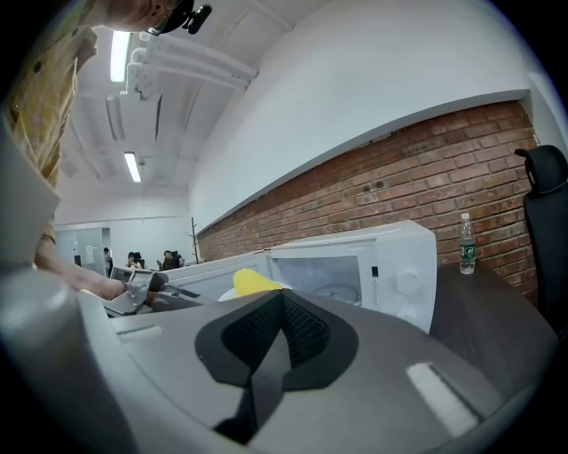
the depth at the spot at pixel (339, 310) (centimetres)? 7.1 centimetres from the camera.
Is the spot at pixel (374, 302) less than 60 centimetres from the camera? Yes.
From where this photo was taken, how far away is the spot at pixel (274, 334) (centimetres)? Close to 9.0 centimetres.
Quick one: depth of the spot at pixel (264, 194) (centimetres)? 122.1 centimetres, roughly.
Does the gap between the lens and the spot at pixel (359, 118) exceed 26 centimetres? Yes.
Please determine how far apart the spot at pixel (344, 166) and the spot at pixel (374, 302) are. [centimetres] approx 70.5 centimetres
